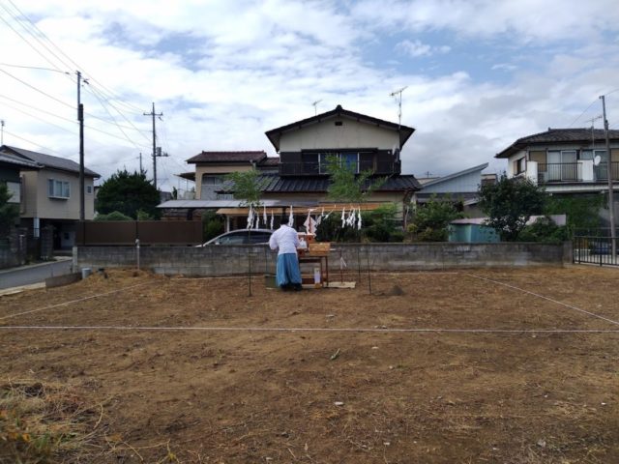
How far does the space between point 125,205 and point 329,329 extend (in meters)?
30.5

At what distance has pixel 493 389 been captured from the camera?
137 inches

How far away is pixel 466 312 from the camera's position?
21.4ft

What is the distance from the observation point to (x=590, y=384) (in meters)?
3.57

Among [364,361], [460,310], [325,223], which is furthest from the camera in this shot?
[325,223]

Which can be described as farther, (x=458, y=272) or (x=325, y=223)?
(x=325, y=223)

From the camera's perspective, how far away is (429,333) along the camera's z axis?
206 inches

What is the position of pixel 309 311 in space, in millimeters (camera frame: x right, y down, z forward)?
(-8, 1242, 6852)

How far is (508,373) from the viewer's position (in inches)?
151

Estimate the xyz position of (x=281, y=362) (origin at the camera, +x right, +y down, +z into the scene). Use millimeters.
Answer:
(-263, 1252, 4207)

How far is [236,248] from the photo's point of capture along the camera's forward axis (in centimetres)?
1189

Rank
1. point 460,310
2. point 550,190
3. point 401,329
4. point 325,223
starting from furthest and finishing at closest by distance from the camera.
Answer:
point 550,190, point 325,223, point 460,310, point 401,329

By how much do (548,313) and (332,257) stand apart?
6371 mm

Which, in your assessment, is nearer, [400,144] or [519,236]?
[519,236]

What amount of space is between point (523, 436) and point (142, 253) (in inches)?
440

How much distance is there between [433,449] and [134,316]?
17.9 feet

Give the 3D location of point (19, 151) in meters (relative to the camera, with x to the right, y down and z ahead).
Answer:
(-16.71, -4.66, 25.41)

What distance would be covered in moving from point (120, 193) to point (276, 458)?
3330 centimetres

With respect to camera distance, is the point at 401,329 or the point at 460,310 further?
the point at 460,310

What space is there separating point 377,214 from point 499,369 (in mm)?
9895

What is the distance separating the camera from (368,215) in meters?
13.8

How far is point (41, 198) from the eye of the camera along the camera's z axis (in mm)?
24641

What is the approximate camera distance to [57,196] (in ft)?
84.8
